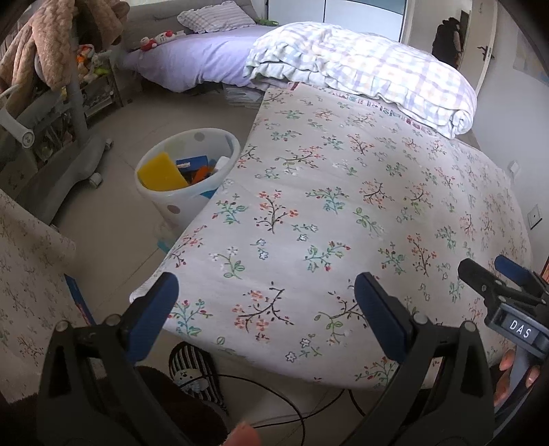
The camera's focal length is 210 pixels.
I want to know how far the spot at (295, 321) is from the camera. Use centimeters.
17.5
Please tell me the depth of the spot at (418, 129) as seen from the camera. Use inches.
15.7
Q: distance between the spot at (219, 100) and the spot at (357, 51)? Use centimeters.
88.8
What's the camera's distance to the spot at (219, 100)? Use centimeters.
108.9
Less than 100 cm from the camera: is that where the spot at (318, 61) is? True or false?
true
